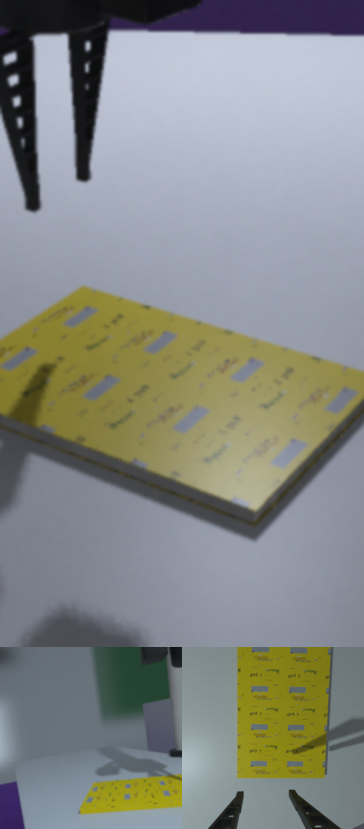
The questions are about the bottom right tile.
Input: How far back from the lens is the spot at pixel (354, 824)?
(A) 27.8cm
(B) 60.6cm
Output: A
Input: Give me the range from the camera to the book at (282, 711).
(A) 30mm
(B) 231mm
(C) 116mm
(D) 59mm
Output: B
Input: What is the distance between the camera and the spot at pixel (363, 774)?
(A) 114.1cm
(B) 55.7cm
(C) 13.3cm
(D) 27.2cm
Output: D
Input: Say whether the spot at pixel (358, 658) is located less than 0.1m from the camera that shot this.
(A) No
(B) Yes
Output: A
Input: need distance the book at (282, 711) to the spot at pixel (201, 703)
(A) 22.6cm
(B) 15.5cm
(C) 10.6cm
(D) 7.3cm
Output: B
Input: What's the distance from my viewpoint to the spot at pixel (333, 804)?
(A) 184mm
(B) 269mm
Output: B
